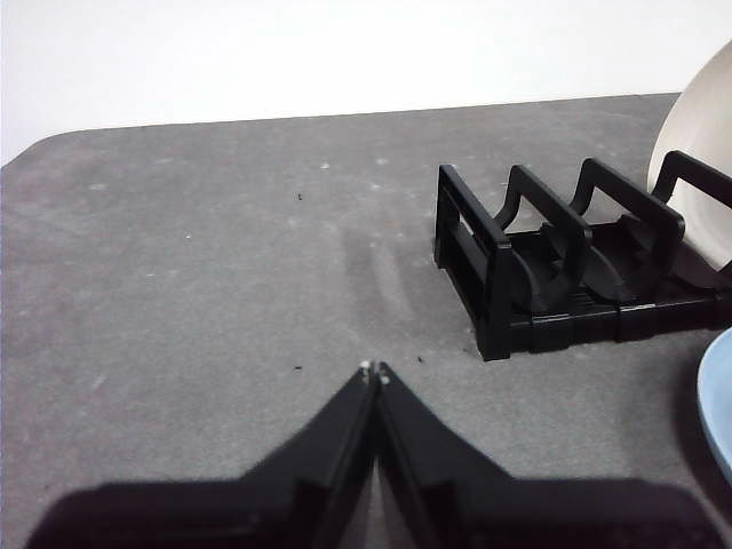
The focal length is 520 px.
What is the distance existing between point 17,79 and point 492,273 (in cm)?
70.5

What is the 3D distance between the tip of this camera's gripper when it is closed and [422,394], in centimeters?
16.1

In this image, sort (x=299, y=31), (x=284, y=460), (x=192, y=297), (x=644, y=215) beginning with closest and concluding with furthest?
1. (x=284, y=460)
2. (x=644, y=215)
3. (x=192, y=297)
4. (x=299, y=31)

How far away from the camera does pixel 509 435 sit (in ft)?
0.860

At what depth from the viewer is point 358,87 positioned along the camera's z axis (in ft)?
2.415

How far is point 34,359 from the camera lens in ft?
1.039

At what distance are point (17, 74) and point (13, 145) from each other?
0.099m

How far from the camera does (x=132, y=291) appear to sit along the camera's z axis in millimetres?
377

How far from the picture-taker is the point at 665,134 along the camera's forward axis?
410 mm

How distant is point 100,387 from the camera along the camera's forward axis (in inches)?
11.67

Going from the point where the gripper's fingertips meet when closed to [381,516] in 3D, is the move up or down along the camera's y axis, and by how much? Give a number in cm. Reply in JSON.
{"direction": "down", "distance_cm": 7.9}

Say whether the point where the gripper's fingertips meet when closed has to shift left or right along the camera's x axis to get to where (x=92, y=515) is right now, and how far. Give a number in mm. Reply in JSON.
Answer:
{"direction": "left", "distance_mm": 29}

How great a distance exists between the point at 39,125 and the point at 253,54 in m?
0.307

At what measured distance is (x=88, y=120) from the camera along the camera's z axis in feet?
2.339

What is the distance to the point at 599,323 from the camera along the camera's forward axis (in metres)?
0.310

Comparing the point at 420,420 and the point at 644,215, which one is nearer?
the point at 420,420

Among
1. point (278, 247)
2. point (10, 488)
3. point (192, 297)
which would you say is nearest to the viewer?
point (10, 488)

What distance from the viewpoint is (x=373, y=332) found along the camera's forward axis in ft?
1.089

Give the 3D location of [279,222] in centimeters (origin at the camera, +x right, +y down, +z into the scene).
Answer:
(-8.5, -4.7, 46.3)

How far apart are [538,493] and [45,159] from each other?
0.712 m

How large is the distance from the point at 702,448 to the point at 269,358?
0.764 feet

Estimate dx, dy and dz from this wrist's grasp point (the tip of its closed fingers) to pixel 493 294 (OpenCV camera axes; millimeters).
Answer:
(66, -16, 154)

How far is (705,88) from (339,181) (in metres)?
0.325

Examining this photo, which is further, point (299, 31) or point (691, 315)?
point (299, 31)

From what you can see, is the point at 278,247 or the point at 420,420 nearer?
the point at 420,420

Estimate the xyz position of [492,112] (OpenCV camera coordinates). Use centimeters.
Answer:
(16.4, -22.7, 72.6)

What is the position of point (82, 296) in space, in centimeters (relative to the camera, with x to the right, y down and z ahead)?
(-20.7, 1.5, 37.2)
